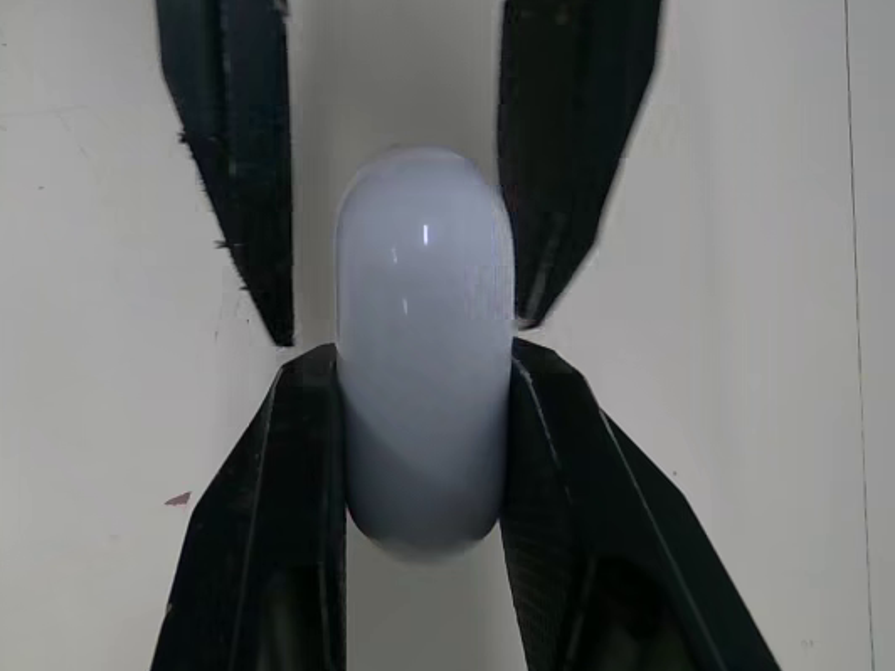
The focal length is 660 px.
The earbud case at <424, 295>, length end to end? 4.9 centimeters
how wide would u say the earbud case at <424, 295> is 2.0 centimeters
